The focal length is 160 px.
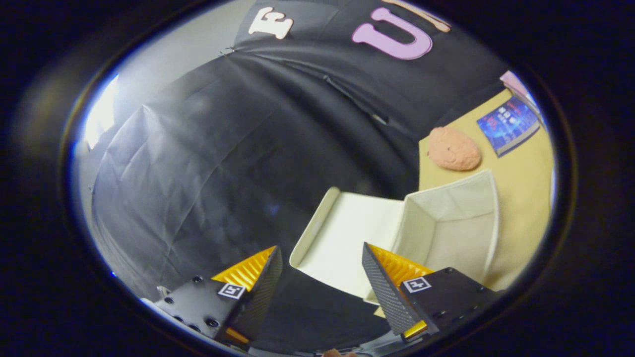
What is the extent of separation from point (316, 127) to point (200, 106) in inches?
18.47

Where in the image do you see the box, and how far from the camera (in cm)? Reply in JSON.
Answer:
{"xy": [446, 223], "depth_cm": 29.7}

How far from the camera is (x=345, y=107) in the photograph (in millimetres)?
620

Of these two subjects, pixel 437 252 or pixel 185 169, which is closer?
pixel 437 252

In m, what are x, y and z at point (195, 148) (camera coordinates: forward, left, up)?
(0.398, 0.411, 0.137)

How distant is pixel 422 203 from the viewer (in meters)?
0.29

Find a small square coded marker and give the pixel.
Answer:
(415,284)

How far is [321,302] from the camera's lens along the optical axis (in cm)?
44.2

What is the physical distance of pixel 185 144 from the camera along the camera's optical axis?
0.39m

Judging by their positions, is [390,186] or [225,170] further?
[390,186]

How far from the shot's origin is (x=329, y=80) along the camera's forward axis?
61.7 centimetres

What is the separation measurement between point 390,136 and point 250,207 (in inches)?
26.14

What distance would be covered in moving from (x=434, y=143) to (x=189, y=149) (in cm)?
78.7

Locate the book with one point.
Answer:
(508, 125)

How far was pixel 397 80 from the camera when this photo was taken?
1.653 ft

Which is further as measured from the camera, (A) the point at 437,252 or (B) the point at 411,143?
(B) the point at 411,143

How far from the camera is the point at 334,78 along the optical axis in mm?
608

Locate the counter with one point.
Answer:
[526,188]

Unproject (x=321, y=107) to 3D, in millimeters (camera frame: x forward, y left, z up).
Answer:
(607, 2, 367)

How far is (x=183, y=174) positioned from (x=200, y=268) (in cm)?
35.4

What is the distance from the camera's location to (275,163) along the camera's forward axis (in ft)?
1.60
